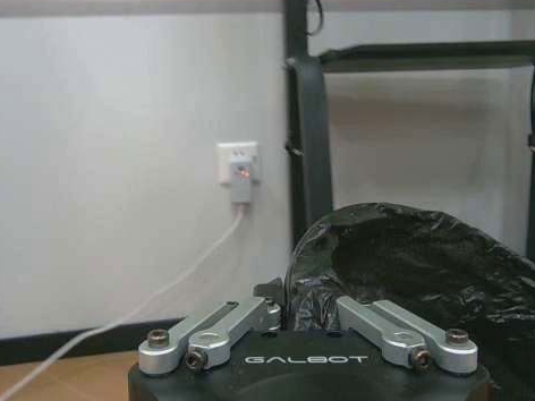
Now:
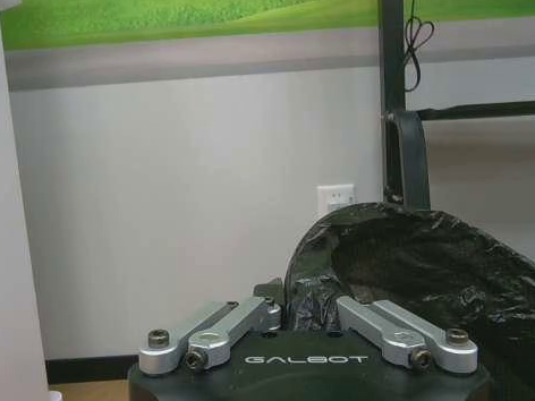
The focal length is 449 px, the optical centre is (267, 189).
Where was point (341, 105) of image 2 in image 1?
[243, 55]
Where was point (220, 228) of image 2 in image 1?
[109, 190]
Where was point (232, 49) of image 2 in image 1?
out of view
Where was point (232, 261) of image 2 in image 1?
[124, 226]
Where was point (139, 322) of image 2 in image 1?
[17, 298]
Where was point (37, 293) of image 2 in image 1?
out of view
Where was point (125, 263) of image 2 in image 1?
out of view
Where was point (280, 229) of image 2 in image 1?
[177, 191]
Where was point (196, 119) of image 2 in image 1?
[77, 65]
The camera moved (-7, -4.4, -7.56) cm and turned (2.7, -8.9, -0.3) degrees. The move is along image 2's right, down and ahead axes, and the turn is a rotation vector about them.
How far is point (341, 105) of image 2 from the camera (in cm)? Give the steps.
Match in image 1: (243, 55)
Lens distortion: small
Without the rotation = (243, 55) rotated by (-2.7, 8.9, 0.3) degrees = (313, 77)
Disparity in x = 313 − 341 = -28 px
Pixels from centre = 313 − 267 = 46 px
Depth = (focal length × move right − pixels from centre × move ahead) ÷ disparity = (449 × (-7) − 46 × (-7.56)) ÷ (-28) = (-3143 − (-347.76)) ÷ (-28) = -2795.24 ÷ (-28) = 99.8 cm
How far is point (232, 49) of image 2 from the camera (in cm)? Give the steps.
Match in image 1: out of view, so can't triangulate
Depth by eye ≈ 96.0 cm
